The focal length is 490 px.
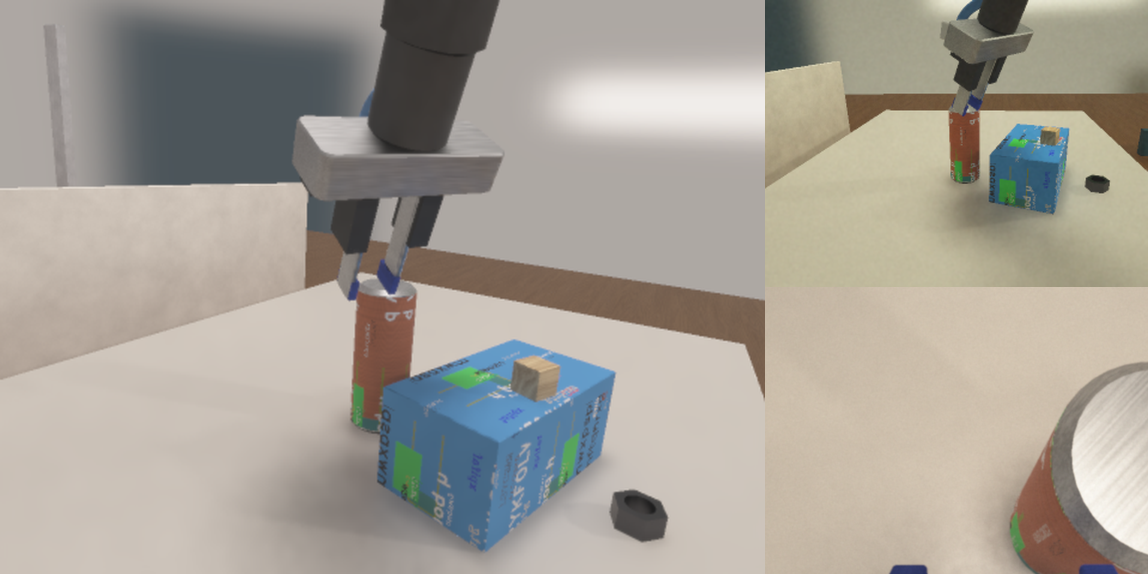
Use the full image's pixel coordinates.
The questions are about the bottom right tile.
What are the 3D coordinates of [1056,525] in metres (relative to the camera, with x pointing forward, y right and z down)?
(0.123, 0.026, 0.025)

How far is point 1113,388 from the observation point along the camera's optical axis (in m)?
0.114

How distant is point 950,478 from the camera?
0.245 metres

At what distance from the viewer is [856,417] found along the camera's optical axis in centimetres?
25.6

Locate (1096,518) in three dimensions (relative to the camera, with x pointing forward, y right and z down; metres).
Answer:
(0.104, 0.031, 0.019)

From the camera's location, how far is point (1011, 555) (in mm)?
232

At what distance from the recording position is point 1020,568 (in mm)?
230

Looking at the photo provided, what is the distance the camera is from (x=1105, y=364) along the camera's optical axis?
0.262m

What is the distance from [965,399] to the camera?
0.258 meters

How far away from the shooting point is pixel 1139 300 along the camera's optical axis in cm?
27.4

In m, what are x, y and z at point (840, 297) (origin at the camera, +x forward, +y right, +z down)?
(0.278, -0.063, -0.072)

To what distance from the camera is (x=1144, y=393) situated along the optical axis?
11.3 centimetres
